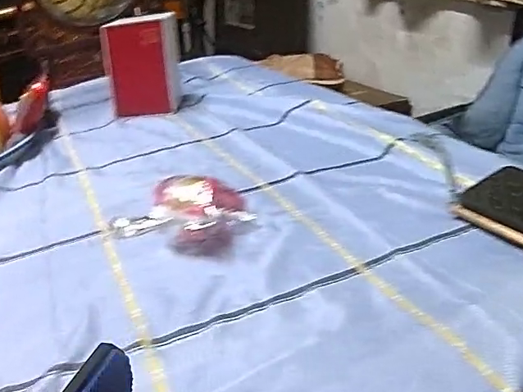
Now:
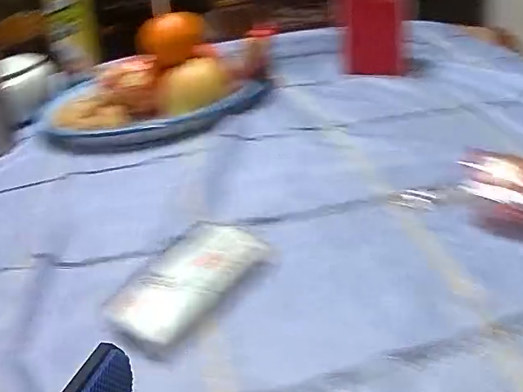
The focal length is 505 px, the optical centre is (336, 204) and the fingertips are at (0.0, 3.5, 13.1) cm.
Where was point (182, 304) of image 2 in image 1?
out of view
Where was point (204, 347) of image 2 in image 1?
out of view
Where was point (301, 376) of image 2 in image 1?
out of view
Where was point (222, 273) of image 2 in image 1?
out of view
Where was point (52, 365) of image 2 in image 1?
out of view
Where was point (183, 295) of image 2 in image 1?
out of view
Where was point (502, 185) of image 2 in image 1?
[186, 208]
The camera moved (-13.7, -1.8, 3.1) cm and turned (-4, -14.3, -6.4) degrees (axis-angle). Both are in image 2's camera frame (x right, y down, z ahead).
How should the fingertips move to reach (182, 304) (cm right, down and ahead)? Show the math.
Match in image 1: out of view, so can't triangulate
Depth ≈ 27.8 cm
Right of the camera ≈ -8.9 cm
Down from the camera ≈ 5.8 cm
From the fingertips = (right, down, depth) - fingertips = (-8.9, 5.8, 27.8) - (0.0, 3.5, 13.1) = (-8.9, 2.3, 14.7) cm
Between the fingers? no
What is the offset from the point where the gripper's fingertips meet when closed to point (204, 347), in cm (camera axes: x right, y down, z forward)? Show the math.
Match in image 1: out of view, so can't triangulate
Depth ≈ 27.0 cm
Right of the camera ≈ -7.5 cm
Down from the camera ≈ 8.1 cm
From the fingertips = (right, down, depth) - fingertips = (-7.5, 8.1, 27.0) - (0.0, 3.5, 13.1) = (-7.5, 4.6, 13.9) cm
Between the fingers? no
